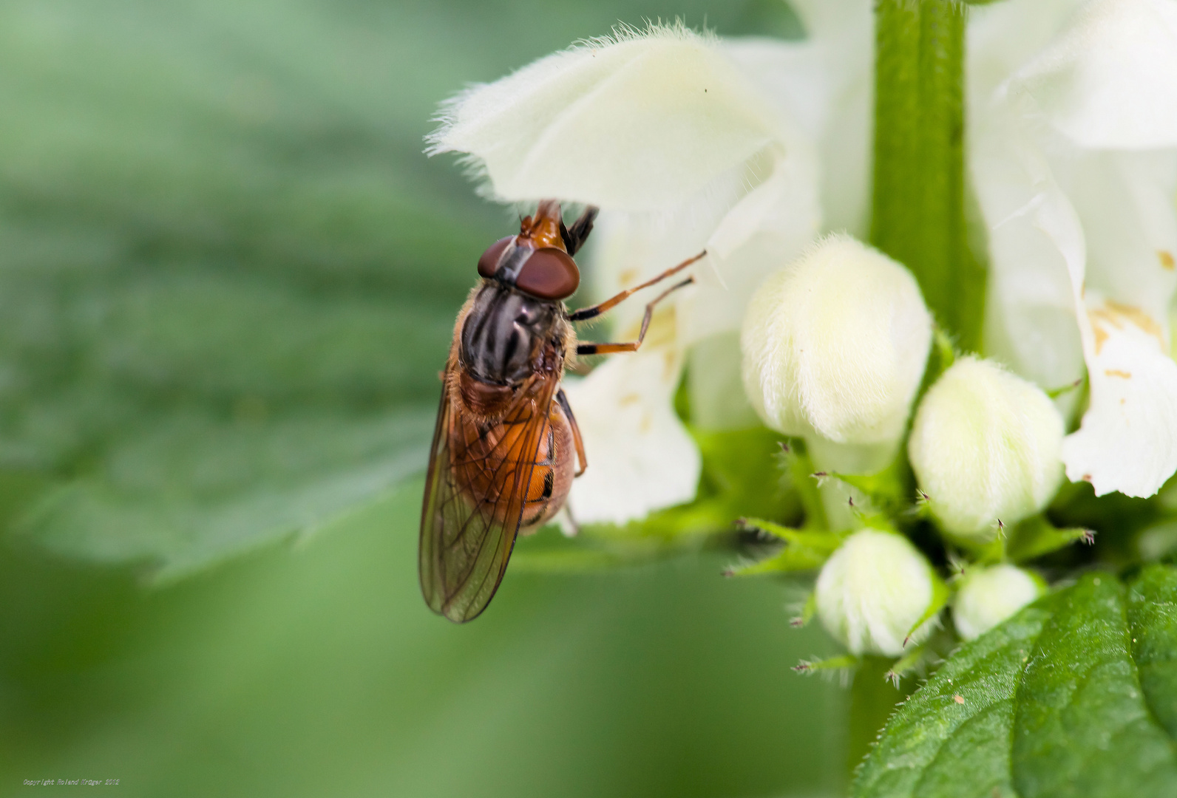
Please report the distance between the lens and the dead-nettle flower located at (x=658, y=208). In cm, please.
Depth: 3.9 cm.
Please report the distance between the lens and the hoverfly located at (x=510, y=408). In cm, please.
Depth: 4.6 cm.
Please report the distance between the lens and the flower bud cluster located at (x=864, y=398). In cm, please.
Depth: 3.8 cm.
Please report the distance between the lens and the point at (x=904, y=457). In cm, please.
Depth: 4.0 cm.
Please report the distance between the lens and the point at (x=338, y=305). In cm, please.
Depth: 5.6 cm.
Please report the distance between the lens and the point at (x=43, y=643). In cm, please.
Depth: 6.1 cm.
